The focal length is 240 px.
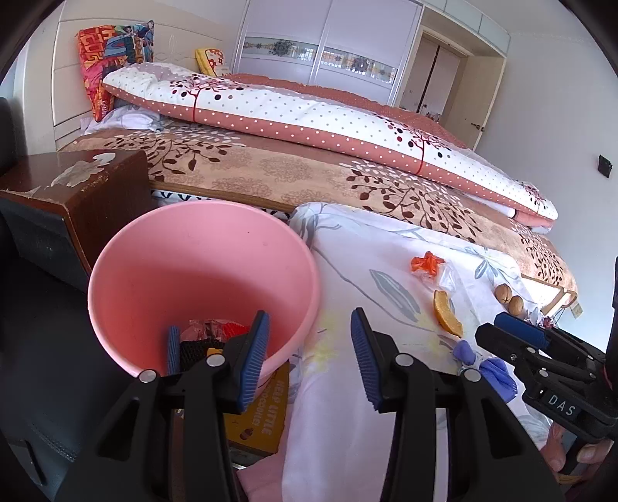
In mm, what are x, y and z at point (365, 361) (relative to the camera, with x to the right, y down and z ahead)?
(23, 44, 89)

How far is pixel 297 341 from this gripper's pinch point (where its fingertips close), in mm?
46

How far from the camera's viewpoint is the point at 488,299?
313 mm

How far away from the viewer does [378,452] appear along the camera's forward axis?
0.438ft

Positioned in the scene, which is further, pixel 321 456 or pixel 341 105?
pixel 341 105

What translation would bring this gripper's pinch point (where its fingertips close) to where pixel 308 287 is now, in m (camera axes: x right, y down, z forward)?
(-0.001, -0.005, 0.088)

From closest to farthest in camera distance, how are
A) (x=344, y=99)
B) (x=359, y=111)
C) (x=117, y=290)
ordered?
(x=117, y=290) → (x=359, y=111) → (x=344, y=99)

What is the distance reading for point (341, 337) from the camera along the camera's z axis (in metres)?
0.210

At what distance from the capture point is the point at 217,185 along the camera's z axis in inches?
14.52

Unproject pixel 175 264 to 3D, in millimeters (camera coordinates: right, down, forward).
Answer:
(-178, 13, 281)

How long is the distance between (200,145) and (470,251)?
0.607 m

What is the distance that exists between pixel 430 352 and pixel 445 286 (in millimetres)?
102

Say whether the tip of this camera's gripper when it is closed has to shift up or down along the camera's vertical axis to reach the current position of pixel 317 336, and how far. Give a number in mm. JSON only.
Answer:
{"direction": "down", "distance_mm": 38}

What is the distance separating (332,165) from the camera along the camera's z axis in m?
0.488

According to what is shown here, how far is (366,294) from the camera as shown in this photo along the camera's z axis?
266mm

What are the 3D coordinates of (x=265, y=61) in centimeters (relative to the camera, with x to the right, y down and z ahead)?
(-46.1, -201.0, 183.3)

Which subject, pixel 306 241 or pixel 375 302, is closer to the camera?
pixel 375 302

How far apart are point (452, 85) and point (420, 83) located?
52.8 centimetres

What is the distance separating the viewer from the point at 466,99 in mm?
2106

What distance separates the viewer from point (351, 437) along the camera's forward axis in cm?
14.1

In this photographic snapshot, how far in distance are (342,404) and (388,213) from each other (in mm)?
341

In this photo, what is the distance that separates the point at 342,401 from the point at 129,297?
24.0cm

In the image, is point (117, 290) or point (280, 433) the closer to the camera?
point (117, 290)

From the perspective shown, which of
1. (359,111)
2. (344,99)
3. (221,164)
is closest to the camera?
(221,164)

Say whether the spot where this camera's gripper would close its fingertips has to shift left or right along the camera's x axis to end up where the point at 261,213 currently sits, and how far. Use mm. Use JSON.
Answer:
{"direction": "left", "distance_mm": 56}

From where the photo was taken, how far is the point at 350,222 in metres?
0.354

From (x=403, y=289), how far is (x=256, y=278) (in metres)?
0.194
